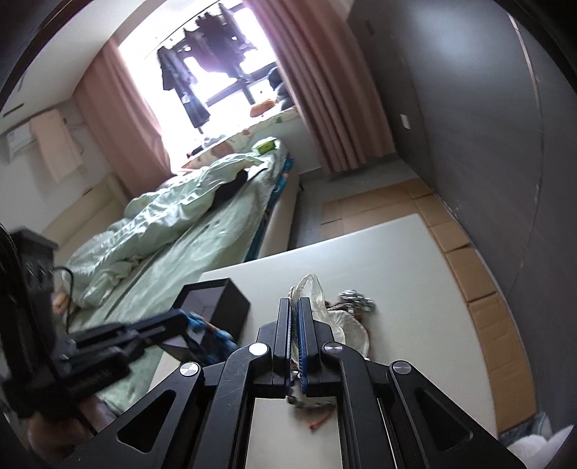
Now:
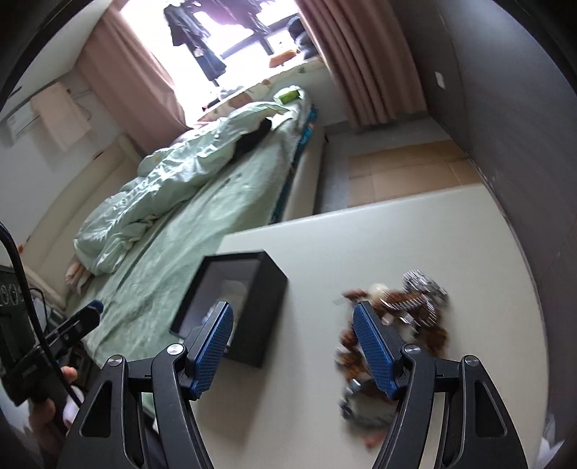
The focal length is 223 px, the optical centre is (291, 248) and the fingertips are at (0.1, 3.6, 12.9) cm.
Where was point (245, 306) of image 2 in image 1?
[211, 323]
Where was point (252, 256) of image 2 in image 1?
[220, 283]
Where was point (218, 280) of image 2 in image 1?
[194, 306]
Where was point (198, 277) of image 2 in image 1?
[177, 303]
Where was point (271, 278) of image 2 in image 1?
[234, 301]
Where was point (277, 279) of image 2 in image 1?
[240, 302]
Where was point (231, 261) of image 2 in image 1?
[204, 288]
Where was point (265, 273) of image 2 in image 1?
[229, 296]
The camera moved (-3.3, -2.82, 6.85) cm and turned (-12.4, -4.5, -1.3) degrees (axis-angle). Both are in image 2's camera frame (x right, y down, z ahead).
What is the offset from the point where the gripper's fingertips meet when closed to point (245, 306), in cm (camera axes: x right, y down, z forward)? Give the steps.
In image 1: (211, 323)
Lens distortion: too large to triangulate
Depth ≈ 19.7 cm
Right of the camera ≈ -4.3 cm
Down from the camera ≈ 5.4 cm
Offset = (right, down, depth) − fingertips = (-4.3, 5.4, 19.7) − (0.1, 3.6, 12.9) = (-4.4, 1.8, 6.8) cm
If I closed now, would that point be between the fingertips? no
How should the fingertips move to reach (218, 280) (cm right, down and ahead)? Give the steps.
In image 1: (194, 306)
Lens distortion: too large to triangulate
Depth ≈ 29.7 cm
Right of the camera ≈ -10.2 cm
Down from the camera ≈ 4.4 cm
Offset = (right, down, depth) − fingertips = (-10.2, 4.4, 29.7) − (0.1, 3.6, 12.9) = (-10.3, 0.8, 16.8) cm
If I closed now, would that point be between the fingertips? no
